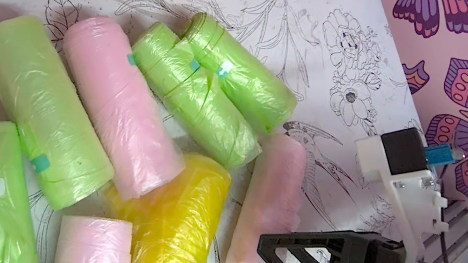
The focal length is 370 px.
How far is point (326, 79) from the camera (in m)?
0.51
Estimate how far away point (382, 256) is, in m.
0.24
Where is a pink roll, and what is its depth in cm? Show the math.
Position in the image: (145, 155)
Edges: (79, 21), (156, 187)
Apparent size = sqrt((156 - 79)**2 + (187 - 21)**2) = 183 px
Physical size ~ 13.8 cm
Depth = focal length * physical size / apparent size = 370 * 13.8 / 183 = 27.9 cm
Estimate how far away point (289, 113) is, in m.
0.39
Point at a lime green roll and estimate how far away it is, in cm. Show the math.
Position in the image: (264, 99)
Edges: (188, 25), (284, 121)
Apparent size = sqrt((284 - 188)**2 + (121 - 25)**2) = 136 px
Physical size ~ 13.7 cm
Depth = focal length * physical size / apparent size = 370 * 13.7 / 136 = 37.3 cm
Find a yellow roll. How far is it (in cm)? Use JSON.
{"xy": [174, 217], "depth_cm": 29.1}
